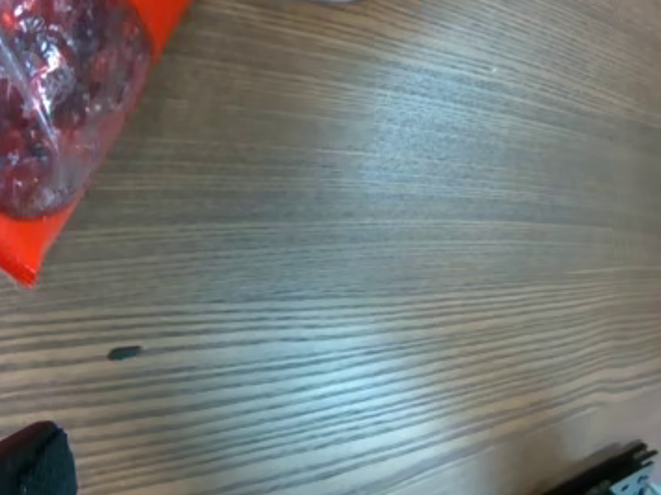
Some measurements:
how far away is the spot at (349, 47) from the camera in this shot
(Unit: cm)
~26.4 cm.
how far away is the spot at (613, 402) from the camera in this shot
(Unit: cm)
~57.7 cm.
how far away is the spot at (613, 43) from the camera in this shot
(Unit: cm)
~37.5 cm.
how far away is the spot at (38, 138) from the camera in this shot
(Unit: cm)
~16.9 cm.
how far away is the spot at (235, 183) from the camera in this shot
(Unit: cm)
~25.7 cm.
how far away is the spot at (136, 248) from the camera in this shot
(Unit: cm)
~24.2 cm.
